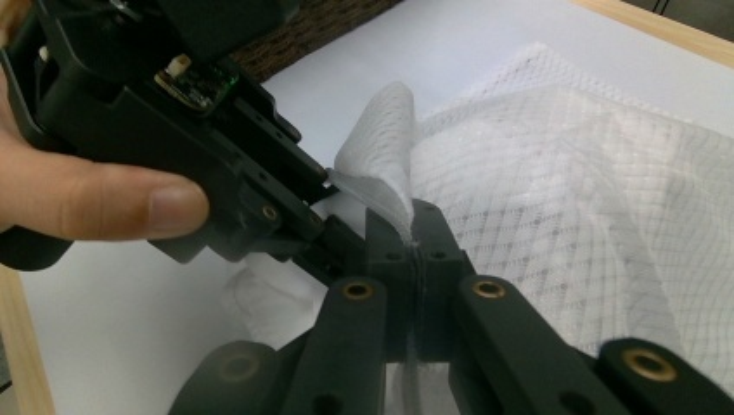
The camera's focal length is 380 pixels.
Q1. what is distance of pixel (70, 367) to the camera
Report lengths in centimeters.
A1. It's roughly 23.1 cm from the lens.

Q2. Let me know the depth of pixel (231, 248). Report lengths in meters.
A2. 0.090 m, roughly.

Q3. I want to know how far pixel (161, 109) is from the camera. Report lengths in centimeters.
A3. The depth is 7.6 cm.

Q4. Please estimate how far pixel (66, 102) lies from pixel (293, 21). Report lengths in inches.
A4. My estimate is 11.4 in.

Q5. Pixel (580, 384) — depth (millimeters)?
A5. Close to 61 mm.

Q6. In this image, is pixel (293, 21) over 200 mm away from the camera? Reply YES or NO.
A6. YES

